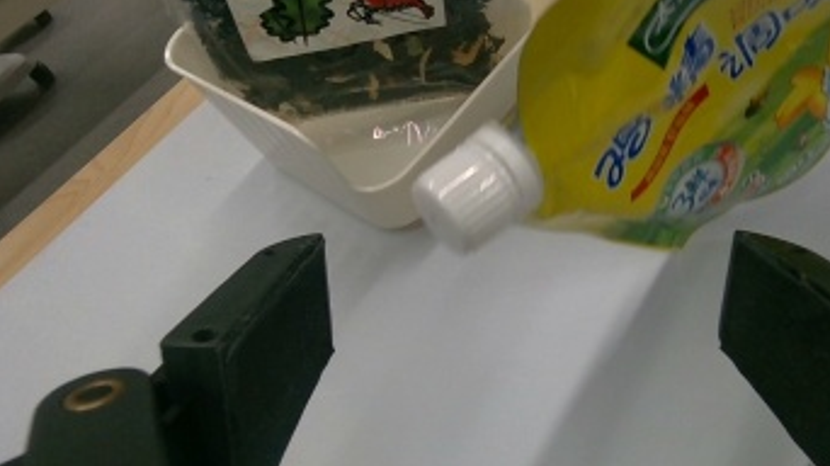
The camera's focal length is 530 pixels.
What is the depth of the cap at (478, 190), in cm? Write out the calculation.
Real size ≈ 2.4 cm
Edge pixels: (431, 227), (527, 153)
Apparent size = √((527 − 431)² + (227 − 153)²) = 121 px
Distance = focal length × real size / apparent size = 530 × 2.4 / 121 = 10.5 cm
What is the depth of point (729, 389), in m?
0.224
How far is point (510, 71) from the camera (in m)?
0.289
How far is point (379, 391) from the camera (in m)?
0.251
